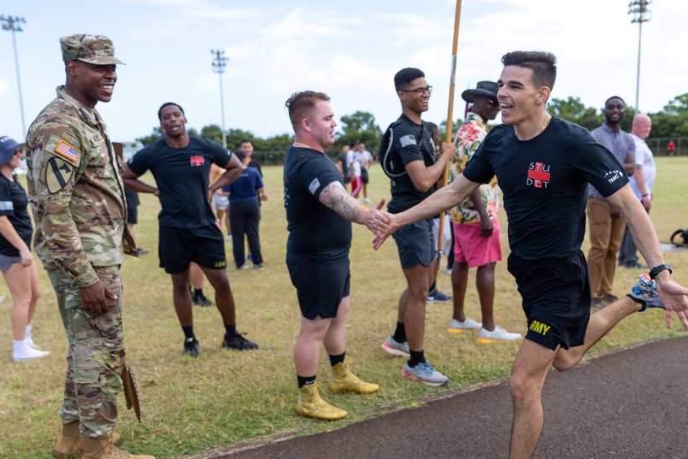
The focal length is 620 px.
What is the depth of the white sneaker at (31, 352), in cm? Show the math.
Edge pixels: (12, 356), (49, 352)
True span across the view ≈ 34.9 cm
Span in the image = sqrt((49 - 12)^2 + (356 - 352)^2) = 37 px
Depth = focal length * true span / span in the image = 620 * 34.9 / 37 = 584.8 cm
